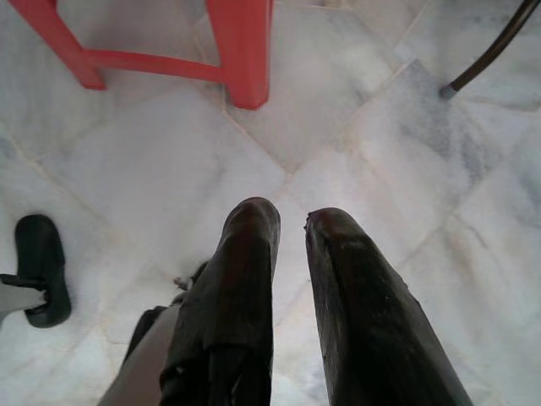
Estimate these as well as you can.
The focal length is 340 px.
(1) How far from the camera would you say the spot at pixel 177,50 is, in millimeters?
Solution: around 613 millimeters
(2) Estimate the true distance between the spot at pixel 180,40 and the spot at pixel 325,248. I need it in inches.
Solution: around 25.1 inches
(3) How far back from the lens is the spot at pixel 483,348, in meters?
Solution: around 0.699 meters
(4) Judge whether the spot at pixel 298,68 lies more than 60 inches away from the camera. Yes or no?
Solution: no
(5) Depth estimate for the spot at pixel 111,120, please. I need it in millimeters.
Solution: around 618 millimeters
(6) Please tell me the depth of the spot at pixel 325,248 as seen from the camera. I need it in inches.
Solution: around 2.9 inches
